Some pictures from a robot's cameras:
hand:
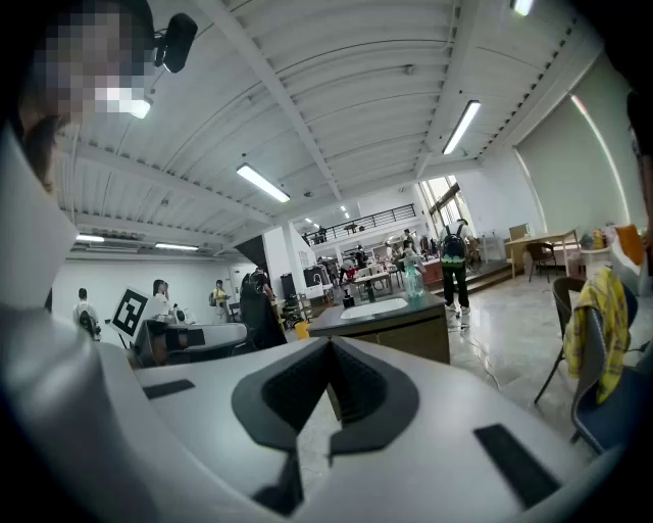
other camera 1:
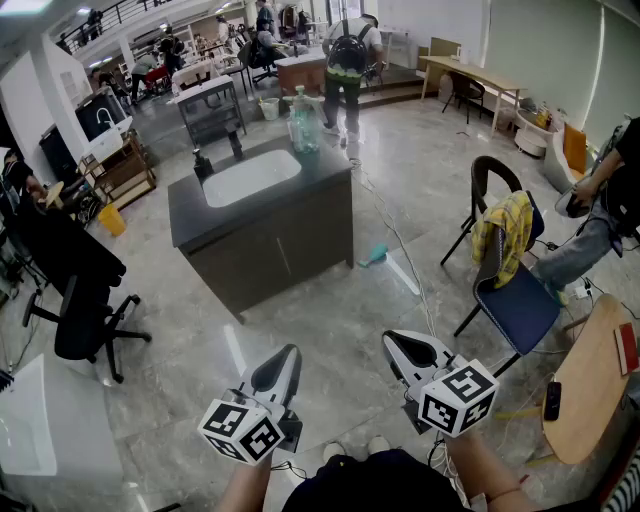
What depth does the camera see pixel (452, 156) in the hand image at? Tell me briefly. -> Roughly 250cm.
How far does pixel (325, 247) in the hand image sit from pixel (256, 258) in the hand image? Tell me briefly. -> Around 248cm, point to point.
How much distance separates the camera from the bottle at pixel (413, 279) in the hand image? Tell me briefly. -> 91cm or so.
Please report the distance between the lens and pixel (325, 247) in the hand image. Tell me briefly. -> That's 552cm.
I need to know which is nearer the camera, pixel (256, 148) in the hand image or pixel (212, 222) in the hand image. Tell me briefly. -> Pretty sure it's pixel (256, 148) in the hand image.
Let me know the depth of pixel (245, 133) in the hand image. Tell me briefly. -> It's 134cm away.
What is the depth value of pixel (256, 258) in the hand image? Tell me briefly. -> The depth is 499cm.
